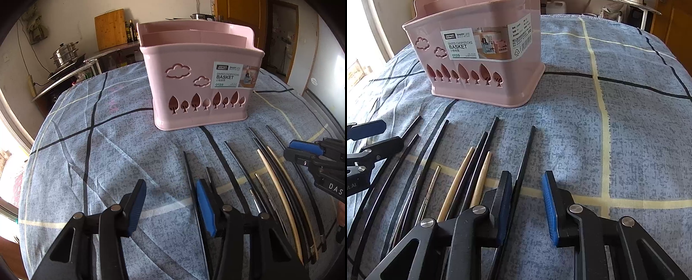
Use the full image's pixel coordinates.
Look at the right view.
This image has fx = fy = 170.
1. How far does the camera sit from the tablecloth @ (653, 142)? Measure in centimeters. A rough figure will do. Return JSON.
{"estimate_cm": 13}
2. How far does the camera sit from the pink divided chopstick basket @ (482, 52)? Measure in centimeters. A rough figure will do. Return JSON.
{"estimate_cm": 14}
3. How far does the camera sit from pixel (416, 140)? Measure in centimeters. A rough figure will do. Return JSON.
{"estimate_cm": 17}
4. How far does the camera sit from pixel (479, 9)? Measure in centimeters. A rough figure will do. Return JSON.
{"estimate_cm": 10}
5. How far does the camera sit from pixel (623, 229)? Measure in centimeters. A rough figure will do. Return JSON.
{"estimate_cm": 6}
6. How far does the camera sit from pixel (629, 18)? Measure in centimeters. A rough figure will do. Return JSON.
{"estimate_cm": 92}
